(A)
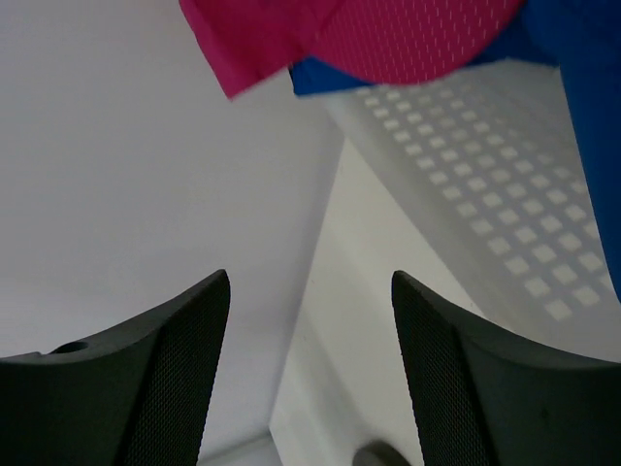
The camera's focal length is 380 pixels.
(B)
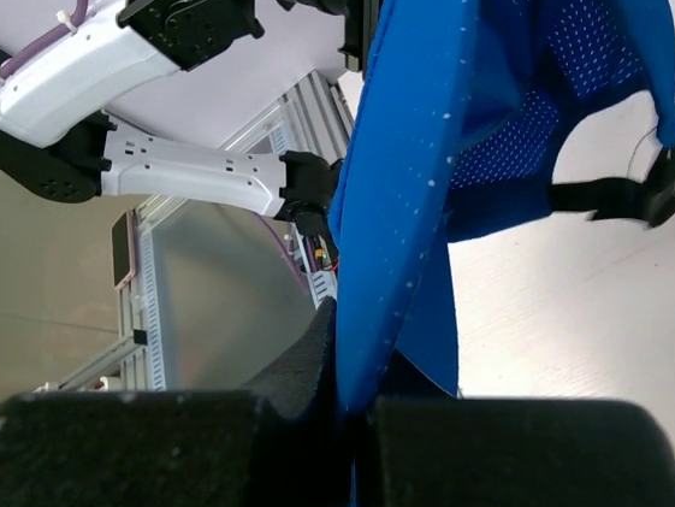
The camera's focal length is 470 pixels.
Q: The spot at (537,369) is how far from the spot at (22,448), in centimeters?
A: ~51.6 centimetres
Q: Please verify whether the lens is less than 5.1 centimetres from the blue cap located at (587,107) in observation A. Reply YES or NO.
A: NO
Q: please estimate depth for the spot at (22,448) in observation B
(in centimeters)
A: The spot at (22,448) in observation B sits about 3.3 centimetres away.
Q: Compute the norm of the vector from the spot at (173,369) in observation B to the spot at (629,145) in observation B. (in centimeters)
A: approx 75.2 centimetres
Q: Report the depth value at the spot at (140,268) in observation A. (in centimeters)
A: 42.1 centimetres.
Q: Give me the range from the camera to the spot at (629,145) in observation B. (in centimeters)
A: The camera is 49.0 centimetres from the spot at (629,145) in observation B.
